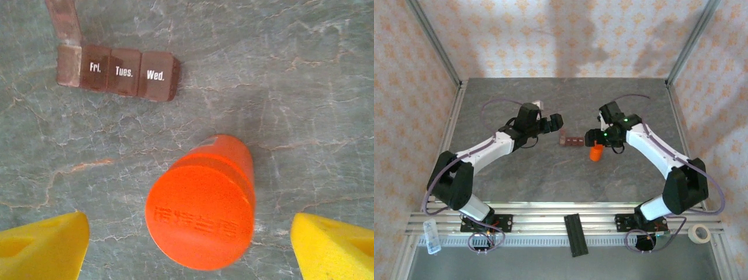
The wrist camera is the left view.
1. Work out how far the gripper fingertips are from the open lid @ <63, 20>. In centimeters, please.
20.1 cm
2. Distance, please: fingertips to the containers @ <116, 70>. In centimeters, please.
15.1 cm
